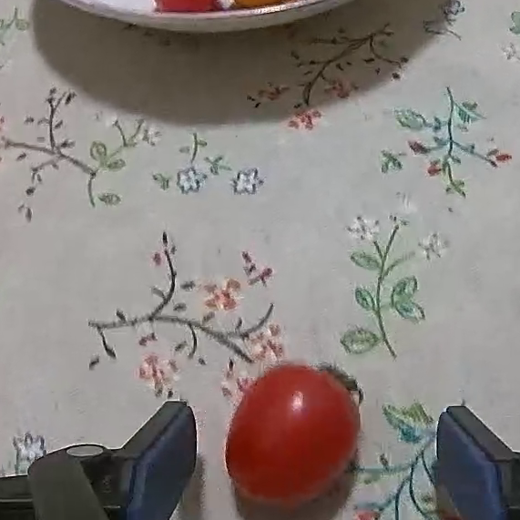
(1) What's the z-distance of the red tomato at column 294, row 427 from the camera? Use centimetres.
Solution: 14.5
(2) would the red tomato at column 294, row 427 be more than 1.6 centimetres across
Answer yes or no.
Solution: yes
